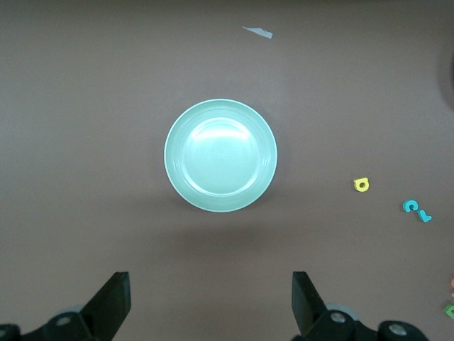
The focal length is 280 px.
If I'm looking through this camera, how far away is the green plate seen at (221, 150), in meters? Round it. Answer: 0.50
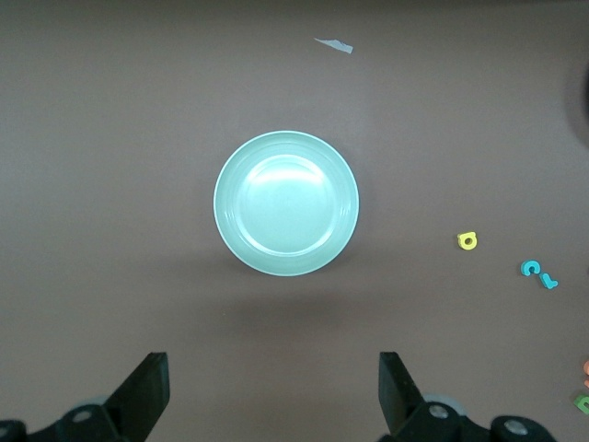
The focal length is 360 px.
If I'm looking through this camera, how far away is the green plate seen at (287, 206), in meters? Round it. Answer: 0.51
